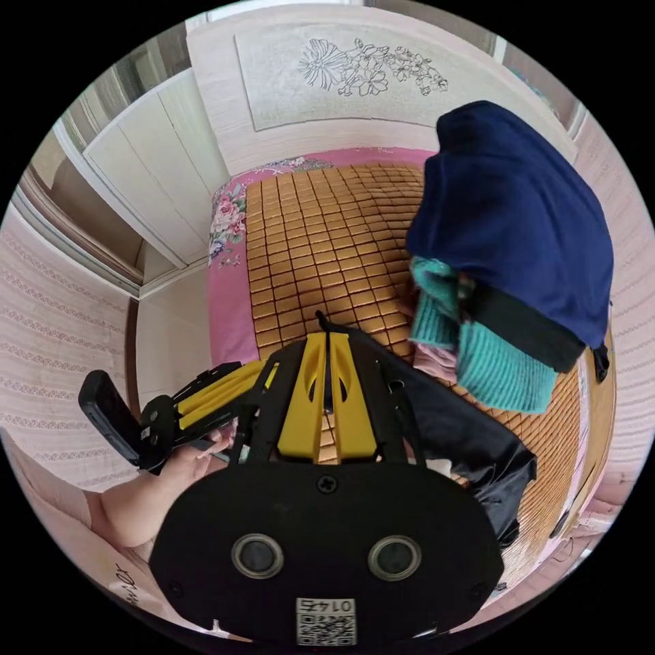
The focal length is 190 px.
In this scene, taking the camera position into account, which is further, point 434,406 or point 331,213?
point 331,213

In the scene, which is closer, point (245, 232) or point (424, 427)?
point (424, 427)

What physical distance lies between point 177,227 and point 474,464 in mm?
1439

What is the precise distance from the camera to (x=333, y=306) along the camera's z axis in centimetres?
33.5

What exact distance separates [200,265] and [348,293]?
4.100 ft

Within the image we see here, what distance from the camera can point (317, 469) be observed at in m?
0.048

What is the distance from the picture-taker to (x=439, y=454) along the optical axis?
0.266 metres

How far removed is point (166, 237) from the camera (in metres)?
0.756

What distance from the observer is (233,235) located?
1.286 feet

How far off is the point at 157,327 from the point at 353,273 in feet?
4.753

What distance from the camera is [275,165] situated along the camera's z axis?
1.482 ft

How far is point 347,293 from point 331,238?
0.131 metres

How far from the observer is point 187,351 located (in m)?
1.005

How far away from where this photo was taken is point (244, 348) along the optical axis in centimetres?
32.5

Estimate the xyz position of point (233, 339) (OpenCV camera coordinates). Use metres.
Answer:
(-0.171, 0.012, 0.331)

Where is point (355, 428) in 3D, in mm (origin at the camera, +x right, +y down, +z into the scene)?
(11, 35, 65)

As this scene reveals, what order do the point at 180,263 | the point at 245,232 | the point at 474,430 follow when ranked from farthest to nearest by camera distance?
the point at 180,263 → the point at 245,232 → the point at 474,430

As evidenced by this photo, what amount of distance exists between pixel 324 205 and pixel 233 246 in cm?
23.5

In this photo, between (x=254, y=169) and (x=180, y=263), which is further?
(x=180, y=263)

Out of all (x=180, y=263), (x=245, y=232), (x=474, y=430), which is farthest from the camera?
(x=180, y=263)

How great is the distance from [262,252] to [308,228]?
11.3 cm

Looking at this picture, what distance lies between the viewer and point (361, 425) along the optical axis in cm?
6.6

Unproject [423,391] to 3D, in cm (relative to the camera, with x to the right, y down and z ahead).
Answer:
(16.7, 10.0, 29.2)
